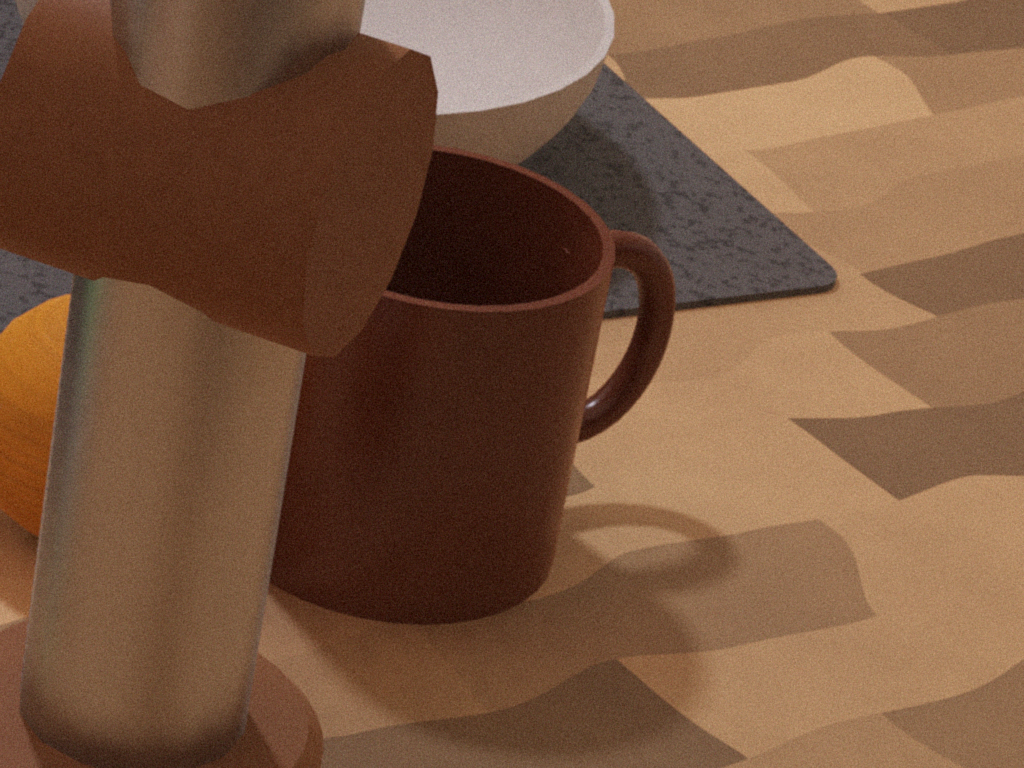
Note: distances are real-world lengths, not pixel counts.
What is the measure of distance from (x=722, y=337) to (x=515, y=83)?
12.4 centimetres

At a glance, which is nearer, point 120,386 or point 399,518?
point 120,386

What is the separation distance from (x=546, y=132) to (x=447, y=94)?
3.52 inches

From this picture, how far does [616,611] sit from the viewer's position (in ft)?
3.400

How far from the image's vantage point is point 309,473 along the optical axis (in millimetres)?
1000

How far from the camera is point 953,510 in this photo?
3.647 ft

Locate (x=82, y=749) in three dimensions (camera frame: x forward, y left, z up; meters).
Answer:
(0.877, 0.094, -0.080)

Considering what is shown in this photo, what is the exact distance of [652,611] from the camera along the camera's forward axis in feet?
3.410

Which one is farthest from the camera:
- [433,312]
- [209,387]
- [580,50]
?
[580,50]

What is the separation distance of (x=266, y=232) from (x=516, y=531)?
0.233 metres

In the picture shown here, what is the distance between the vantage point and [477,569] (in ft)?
3.323

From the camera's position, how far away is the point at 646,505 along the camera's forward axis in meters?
1.086

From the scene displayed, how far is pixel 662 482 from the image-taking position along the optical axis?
1098 millimetres

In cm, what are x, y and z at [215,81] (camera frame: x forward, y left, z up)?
(79.8, 5.9, 6.0)

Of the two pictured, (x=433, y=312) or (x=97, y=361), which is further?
(x=433, y=312)

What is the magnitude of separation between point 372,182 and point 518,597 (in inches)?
9.19

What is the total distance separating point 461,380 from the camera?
0.980 m
